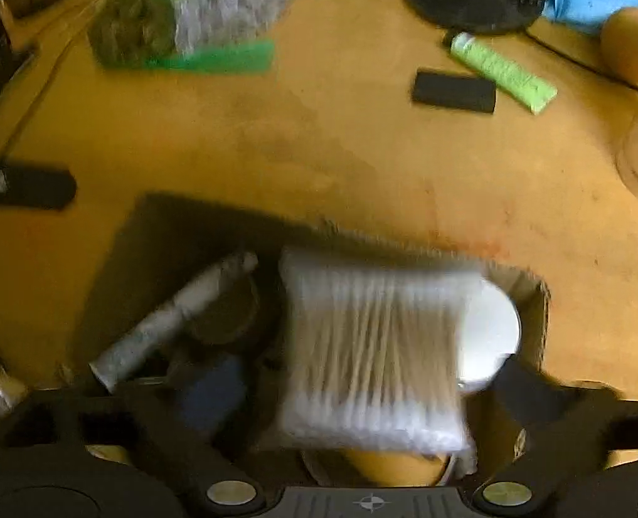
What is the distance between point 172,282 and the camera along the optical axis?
224mm

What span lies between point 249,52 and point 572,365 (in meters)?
0.361

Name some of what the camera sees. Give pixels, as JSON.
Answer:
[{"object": "box", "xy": [200, 236]}]

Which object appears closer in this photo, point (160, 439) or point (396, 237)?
point (160, 439)

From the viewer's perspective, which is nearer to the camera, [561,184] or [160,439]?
[160,439]

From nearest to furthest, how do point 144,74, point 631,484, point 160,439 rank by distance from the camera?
point 631,484 → point 160,439 → point 144,74

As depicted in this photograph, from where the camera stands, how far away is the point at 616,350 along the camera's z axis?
191 millimetres

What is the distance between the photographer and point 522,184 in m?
0.240

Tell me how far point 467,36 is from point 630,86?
164mm

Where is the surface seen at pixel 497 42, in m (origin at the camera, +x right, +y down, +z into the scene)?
(0.156, -0.197, 0.285)

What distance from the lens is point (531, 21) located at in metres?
0.270

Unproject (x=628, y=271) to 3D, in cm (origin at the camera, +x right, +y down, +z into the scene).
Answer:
(21.1, 1.1, 20.4)

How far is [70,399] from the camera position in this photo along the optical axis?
0.080m

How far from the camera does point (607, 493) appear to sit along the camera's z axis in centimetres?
4.3

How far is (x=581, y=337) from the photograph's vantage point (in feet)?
0.655

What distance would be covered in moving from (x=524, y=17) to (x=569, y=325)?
0.278 metres

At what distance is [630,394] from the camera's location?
17.9 centimetres
